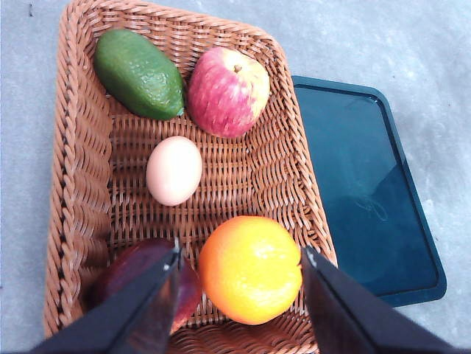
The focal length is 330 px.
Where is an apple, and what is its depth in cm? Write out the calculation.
Pixel: (227, 91)
Opposite edges: (210, 133), (243, 54)
Size in pixels = sqrt((243 - 210)**2 + (133 - 54)**2) = 86 px
Actual size ~ 7.5 cm
Depth = focal length * actual size / size in pixels = 330 * 7.5 / 86 = 28.8 cm
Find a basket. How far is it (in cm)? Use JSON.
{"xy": [77, 177], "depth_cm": 21.9}
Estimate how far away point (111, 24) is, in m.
0.29
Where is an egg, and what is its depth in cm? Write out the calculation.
Pixel: (175, 170)
Opposite edges: (174, 136), (174, 206)
Size in pixels = 206 - 136 = 70 px
Actual size ~ 5.7 cm
Depth = focal length * actual size / size in pixels = 330 * 5.7 / 70 = 26.9 cm
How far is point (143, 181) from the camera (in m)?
0.28
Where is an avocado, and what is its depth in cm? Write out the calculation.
Pixel: (139, 74)
Opposite edges: (119, 101), (160, 51)
Size in pixels = sqrt((160 - 119)**2 + (101 - 51)**2) = 65 px
Actual size ~ 5.5 cm
Depth = focal length * actual size / size in pixels = 330 * 5.5 / 65 = 27.9 cm
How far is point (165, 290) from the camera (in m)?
0.10
